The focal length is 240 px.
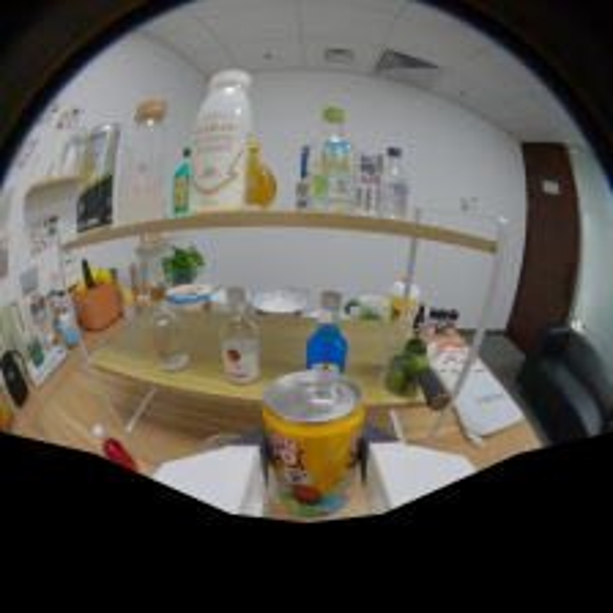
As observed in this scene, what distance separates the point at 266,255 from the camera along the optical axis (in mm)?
1976

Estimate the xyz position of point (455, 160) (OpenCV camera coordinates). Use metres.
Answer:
(1.379, -1.374, 1.548)

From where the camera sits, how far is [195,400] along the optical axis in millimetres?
398

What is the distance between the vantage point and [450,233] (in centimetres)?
15.1

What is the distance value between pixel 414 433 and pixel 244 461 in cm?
37.4

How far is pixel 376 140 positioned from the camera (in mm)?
1564

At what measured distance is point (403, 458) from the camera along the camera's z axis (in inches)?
2.92

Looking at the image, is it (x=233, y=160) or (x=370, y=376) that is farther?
(x=370, y=376)

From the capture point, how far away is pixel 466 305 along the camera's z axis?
2084 mm

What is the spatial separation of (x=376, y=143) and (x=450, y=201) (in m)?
0.835

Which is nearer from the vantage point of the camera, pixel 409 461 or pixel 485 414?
pixel 409 461

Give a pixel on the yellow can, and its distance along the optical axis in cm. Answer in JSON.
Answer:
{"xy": [313, 441], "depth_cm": 8.5}

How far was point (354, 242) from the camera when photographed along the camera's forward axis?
1.911 metres

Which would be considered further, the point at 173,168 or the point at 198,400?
the point at 173,168

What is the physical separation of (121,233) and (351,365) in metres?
0.282

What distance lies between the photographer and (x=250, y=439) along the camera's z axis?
4.02 inches

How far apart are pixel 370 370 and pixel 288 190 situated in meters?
1.829

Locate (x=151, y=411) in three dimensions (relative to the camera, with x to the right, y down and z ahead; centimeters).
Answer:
(-29.1, 19.5, 34.8)
